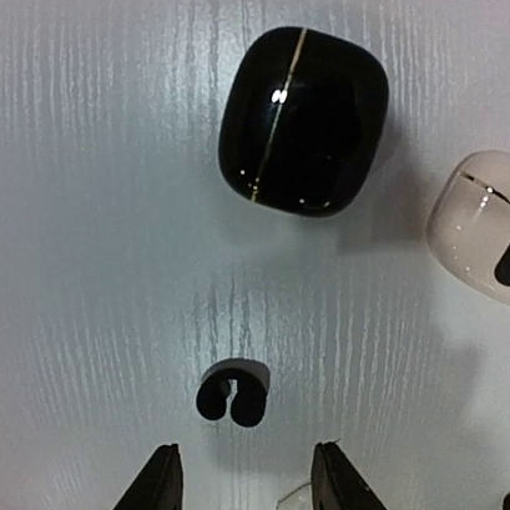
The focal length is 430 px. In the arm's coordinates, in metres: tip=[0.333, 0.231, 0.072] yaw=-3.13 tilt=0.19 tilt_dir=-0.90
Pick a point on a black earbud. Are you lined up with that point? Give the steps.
Black earbud: at (252, 375)
Going straight down, the gripper lands at: (264, 338)
Offset right in the image ~ -0.005 m
Offset up in the image ~ -0.016 m
Image right, in the arm's axes = (cos(yaw), sin(yaw)) = (cos(-3.13), sin(-3.13)) = (-1.000, -0.012)
Image up, in the arm's axes = (-sin(yaw), cos(yaw)) = (0.012, -1.000)
Move = offset right * image right + offset up * image up = -0.005 * (-1.000, -0.012) + (-0.016) * (0.012, -1.000) = (0.005, 0.016) m
Target = tip + move = (0.333, 0.231) + (0.005, 0.016) = (0.338, 0.247) m
Length of the move = sqrt(0.005**2 + 0.016**2) = 0.017 m
Lined up (within 0.02 m)? 0.017 < 0.02, so yes
